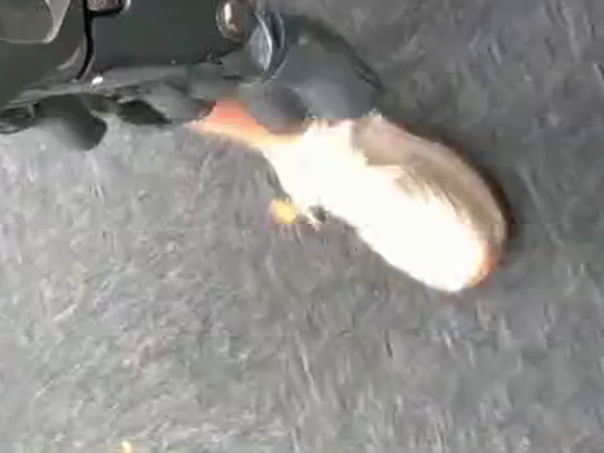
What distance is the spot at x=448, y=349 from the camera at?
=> 58.3 cm
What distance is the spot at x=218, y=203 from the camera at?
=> 72.3 cm
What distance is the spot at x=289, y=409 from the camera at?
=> 68.1 cm
